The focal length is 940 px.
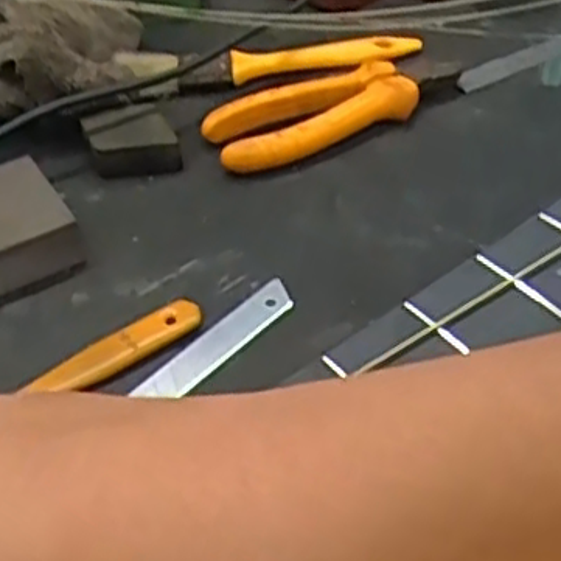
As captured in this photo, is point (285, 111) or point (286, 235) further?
point (285, 111)

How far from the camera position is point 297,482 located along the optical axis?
7.27 inches

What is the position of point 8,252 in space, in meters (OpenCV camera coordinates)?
(-0.126, -0.013, 0.436)

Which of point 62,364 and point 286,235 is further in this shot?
point 286,235

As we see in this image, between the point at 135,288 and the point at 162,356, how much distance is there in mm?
53

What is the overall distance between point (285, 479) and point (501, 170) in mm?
330

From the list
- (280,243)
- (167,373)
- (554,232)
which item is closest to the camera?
(554,232)

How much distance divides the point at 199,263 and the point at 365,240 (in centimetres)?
8.1

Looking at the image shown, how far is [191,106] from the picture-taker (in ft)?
1.866

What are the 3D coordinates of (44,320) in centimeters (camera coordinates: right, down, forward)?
(-10.8, 1.8, 43.0)

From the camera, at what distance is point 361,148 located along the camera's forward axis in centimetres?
51.1

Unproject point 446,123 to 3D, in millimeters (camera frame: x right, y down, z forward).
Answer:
(92, -87, 521)

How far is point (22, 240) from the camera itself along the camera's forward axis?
0.439 metres

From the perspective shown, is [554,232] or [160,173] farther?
[160,173]

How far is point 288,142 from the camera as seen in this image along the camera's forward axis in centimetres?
49.9

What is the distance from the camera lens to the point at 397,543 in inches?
7.14

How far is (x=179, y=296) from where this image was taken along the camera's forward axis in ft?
1.416

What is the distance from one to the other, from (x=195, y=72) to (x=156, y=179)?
97 mm

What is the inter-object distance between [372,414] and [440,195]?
0.942 ft

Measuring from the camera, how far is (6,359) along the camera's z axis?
40.8 centimetres

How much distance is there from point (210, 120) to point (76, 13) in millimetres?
119

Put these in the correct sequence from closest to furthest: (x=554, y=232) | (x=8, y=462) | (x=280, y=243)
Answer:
(x=8, y=462)
(x=554, y=232)
(x=280, y=243)

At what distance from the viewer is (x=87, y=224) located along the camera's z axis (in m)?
0.479
